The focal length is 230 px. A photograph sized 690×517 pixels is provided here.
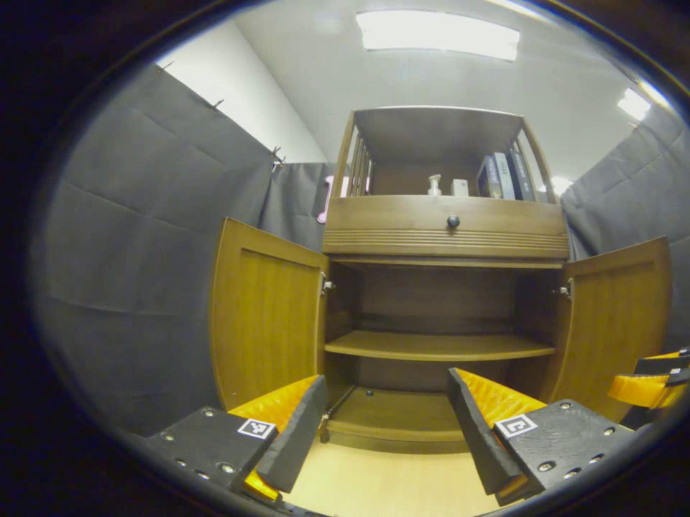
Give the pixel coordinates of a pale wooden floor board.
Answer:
(385, 481)

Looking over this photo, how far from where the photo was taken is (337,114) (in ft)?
6.679

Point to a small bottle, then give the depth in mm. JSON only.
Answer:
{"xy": [434, 184], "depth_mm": 740}

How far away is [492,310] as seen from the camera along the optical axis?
703 mm

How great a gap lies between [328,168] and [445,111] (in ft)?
2.940

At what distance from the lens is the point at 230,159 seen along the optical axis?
3.458 feet

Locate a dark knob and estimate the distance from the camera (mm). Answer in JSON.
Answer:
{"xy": [453, 222], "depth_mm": 448}

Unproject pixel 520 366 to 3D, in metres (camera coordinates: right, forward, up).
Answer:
(0.562, 0.515, -0.420)

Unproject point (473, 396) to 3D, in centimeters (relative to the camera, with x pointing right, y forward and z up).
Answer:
(6.7, 9.0, -8.8)

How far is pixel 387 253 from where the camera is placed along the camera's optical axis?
0.494 metres

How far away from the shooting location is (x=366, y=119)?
27.95 inches

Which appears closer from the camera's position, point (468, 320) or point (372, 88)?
point (468, 320)

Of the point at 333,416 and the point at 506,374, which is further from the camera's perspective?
the point at 506,374

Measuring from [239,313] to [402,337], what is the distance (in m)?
0.512

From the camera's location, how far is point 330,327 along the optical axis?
0.563 meters

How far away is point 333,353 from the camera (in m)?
0.576

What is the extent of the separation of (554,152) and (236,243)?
2.950m

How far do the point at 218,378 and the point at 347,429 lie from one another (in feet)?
1.358

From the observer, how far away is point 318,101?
185.7 centimetres

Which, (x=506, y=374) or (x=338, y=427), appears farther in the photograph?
(x=506, y=374)
